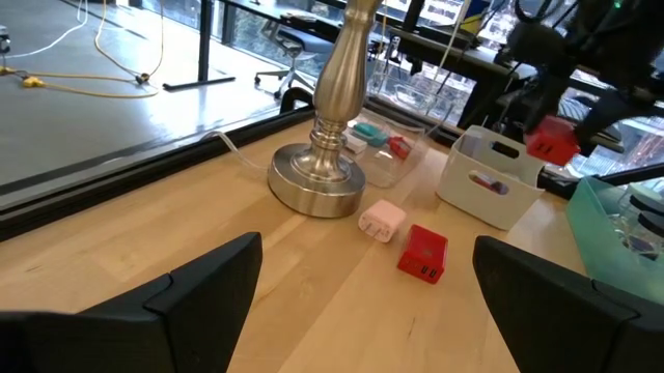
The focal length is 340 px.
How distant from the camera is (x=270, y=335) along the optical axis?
267mm

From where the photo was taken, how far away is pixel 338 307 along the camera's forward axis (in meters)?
0.31

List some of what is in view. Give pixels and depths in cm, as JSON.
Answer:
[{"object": "pink block", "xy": [381, 220], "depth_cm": 39.3}]

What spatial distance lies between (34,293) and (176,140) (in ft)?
6.98

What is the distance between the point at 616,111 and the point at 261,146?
447 mm

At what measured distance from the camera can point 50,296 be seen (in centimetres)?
24.5

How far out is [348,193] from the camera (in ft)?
1.34

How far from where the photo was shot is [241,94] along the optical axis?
122.90 inches

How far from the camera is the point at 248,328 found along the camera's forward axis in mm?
266

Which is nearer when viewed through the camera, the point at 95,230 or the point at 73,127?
the point at 95,230

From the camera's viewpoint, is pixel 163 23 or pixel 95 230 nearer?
pixel 95 230

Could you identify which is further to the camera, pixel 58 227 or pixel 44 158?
pixel 44 158

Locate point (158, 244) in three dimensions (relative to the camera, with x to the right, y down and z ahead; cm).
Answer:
(-16.5, 5.0, 31.2)

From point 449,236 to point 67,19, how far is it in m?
4.63

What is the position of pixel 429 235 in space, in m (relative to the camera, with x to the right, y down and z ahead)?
(0.105, 0.051, 0.376)

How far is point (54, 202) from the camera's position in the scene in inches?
11.99

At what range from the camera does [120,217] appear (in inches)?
12.85

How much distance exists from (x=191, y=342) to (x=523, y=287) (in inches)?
3.00
